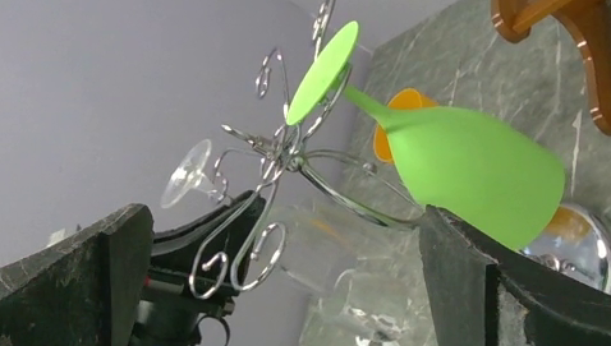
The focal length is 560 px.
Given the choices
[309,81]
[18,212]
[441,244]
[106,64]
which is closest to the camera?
[441,244]

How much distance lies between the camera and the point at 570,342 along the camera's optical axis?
0.066 metres

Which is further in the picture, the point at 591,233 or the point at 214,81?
the point at 214,81

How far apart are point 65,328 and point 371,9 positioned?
3.218ft

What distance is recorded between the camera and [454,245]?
0.115 metres

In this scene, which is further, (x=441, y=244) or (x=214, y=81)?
(x=214, y=81)

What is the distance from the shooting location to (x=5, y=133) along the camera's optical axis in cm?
81.6

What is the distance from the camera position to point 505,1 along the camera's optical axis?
502 millimetres

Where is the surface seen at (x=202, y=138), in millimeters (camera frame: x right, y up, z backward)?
(-177, 60, -950)

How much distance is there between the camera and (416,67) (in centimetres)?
94.8

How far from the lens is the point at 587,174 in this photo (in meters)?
0.563

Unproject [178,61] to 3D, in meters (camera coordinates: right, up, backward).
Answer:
(-0.220, 0.193, -0.950)

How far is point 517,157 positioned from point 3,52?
2.564 ft

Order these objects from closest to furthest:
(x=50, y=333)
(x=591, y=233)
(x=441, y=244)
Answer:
(x=50, y=333) < (x=441, y=244) < (x=591, y=233)

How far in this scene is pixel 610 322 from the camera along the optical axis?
6.9 centimetres

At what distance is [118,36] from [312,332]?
0.587 meters

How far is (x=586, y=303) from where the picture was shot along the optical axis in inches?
3.14

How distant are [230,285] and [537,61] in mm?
472

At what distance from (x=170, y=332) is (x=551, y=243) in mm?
367

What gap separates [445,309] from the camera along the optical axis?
0.406 feet

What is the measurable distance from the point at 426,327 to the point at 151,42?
630 millimetres

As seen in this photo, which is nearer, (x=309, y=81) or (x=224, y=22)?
(x=309, y=81)

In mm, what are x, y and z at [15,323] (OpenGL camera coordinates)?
(-42, -22, -81)
